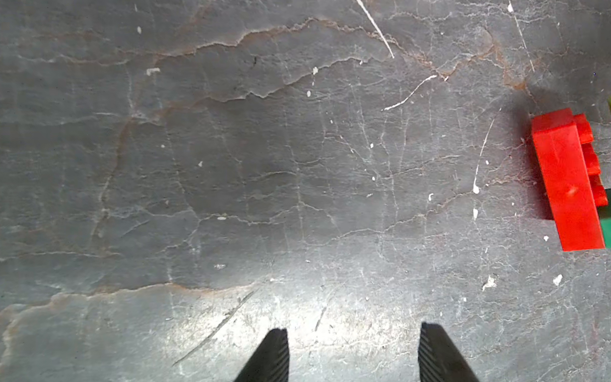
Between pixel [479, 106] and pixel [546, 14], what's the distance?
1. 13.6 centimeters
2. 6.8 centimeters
2.
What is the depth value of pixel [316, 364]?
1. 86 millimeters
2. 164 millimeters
2.
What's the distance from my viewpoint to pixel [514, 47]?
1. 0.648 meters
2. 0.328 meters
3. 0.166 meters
3.
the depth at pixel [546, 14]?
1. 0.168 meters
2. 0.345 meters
1.
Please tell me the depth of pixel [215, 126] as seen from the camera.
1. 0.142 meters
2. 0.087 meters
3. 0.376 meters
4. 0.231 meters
1.
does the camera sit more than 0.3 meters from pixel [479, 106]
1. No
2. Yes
1.
